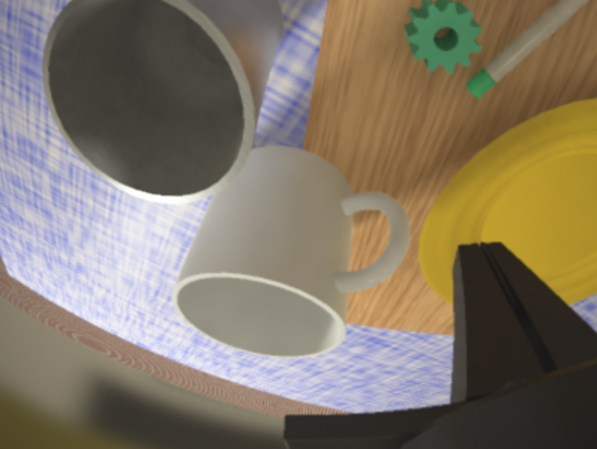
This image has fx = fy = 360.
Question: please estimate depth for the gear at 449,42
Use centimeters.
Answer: 13.4 cm

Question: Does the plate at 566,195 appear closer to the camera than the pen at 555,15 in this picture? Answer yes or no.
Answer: no

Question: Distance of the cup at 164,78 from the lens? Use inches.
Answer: 5.8 in

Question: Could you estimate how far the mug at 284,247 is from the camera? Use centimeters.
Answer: 15.8 cm

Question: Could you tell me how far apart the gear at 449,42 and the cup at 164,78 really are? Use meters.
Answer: 0.131 m

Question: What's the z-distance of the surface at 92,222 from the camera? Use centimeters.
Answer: 30.6 cm

